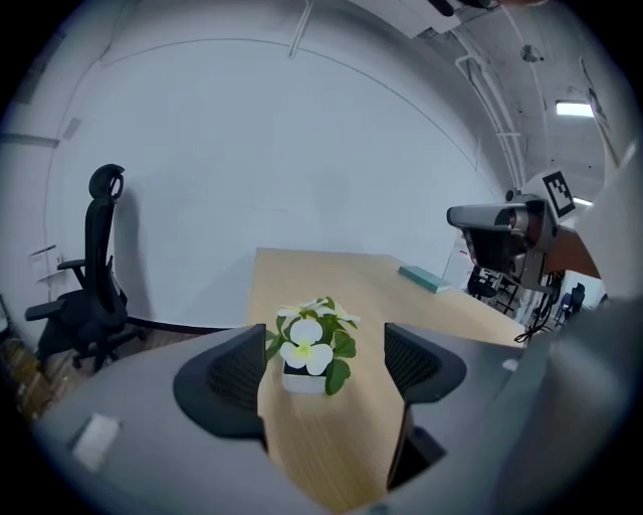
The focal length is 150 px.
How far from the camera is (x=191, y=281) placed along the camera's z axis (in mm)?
742

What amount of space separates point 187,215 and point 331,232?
2.738 feet

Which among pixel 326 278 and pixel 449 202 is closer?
pixel 326 278

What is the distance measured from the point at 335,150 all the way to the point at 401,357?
99.3 centimetres

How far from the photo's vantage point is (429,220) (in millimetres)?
1255

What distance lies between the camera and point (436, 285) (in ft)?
1.926

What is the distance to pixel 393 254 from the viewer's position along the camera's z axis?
3.949 ft

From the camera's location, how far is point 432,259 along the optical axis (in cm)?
145.7

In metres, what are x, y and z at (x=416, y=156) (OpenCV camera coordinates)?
(0.764, -0.811, 0.992)

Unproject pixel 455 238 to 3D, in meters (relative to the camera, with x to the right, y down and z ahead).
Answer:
(1.690, -0.214, 1.562)

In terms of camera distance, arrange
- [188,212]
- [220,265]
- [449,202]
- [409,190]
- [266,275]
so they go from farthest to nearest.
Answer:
[449,202], [409,190], [220,265], [188,212], [266,275]

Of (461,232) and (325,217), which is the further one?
(461,232)

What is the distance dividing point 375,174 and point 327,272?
2.500 feet

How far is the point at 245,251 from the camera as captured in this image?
2.657ft

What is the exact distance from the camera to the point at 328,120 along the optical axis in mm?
716

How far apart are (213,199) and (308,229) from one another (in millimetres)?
554

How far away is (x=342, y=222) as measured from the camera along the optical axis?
95.1 cm

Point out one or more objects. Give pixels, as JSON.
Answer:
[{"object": "stiff-looking little pot", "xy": [299, 383]}]
